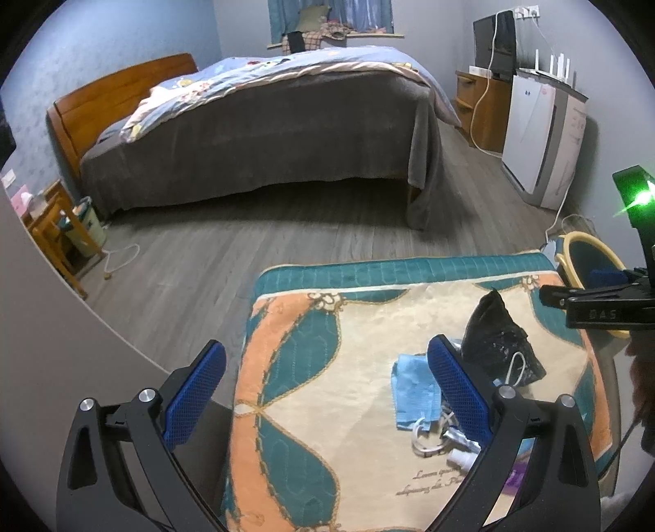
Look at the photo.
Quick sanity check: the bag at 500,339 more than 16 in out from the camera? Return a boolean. False
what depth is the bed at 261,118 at 27.0 in
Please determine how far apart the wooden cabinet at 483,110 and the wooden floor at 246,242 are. 60.0 in
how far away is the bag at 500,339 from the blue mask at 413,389 4.6 in
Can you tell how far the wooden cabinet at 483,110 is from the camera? 42.6 in
